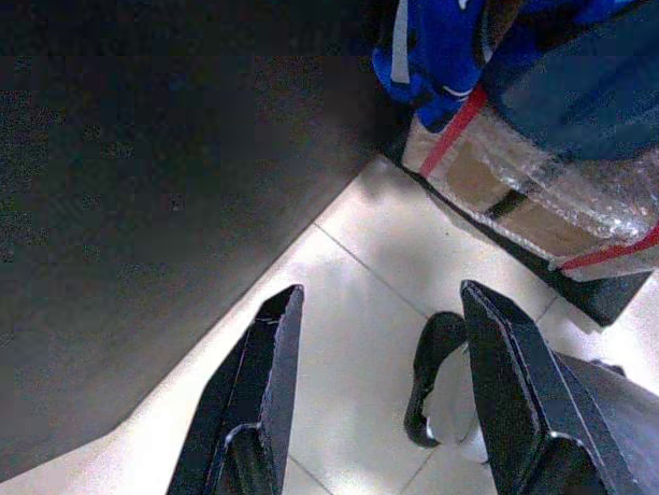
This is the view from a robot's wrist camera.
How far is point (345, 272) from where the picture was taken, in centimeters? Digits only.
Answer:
66.0
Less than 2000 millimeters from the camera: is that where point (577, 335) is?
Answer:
Yes
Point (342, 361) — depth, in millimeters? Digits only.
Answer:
633
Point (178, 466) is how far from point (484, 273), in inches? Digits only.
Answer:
25.0
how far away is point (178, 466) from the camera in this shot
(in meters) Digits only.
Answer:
0.067
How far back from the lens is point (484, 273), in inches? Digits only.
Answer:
25.6
